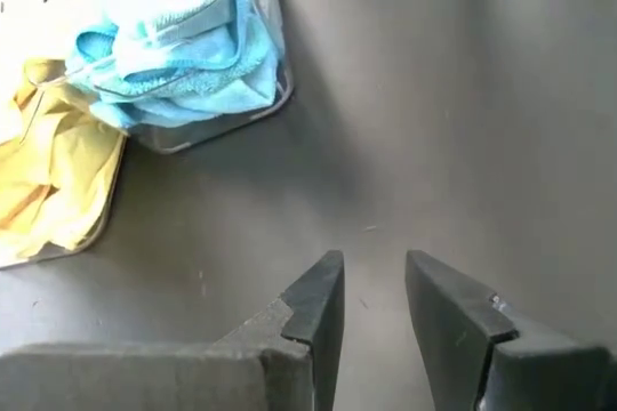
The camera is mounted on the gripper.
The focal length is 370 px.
1. Compute the distance from the fingertips to the yellow cloth near 40,195. Roughly is fine. Say it as you would aloud.
Thirty-three centimetres.
